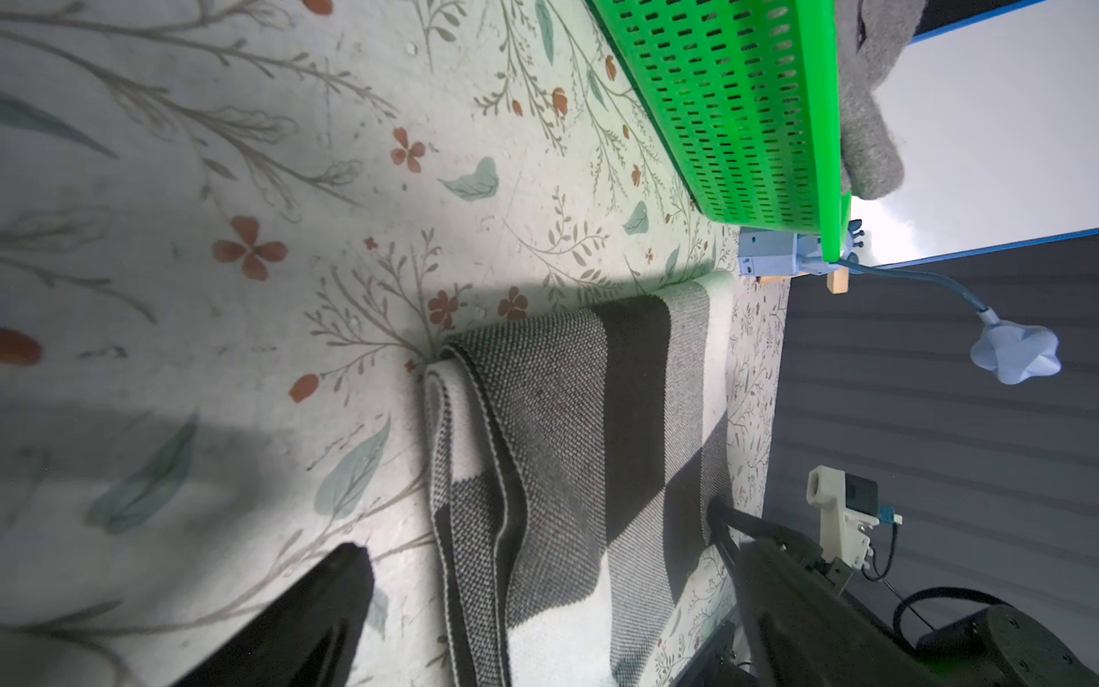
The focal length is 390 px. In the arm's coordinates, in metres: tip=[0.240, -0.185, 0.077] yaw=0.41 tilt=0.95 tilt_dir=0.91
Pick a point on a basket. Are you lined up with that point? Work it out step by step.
Basket: pixel (743, 107)
Spot straight below the gripper: (432, 499)
Gap right in the image ≈ 0.150 m
Gap up in the image ≈ 0.155 m
Image right, in the arm's axes = (cos(yaw), sin(yaw)) = (cos(0.41), sin(0.41)) = (0.917, 0.399)
Image up, in the arm's axes = (-sin(yaw), cos(yaw)) = (-0.399, 0.917)
Move = gap right · image right + gap up · image up = 0.150 · (0.917, 0.399) + 0.155 · (-0.399, 0.917) = (0.076, 0.202) m
New position = tip + move = (0.240, -0.185) + (0.076, 0.202) = (0.316, 0.017) m
Length of the move = √(0.076² + 0.202²) = 0.216 m
Lined up (within 0.02 m)? 0.216 ≥ 0.02, so no
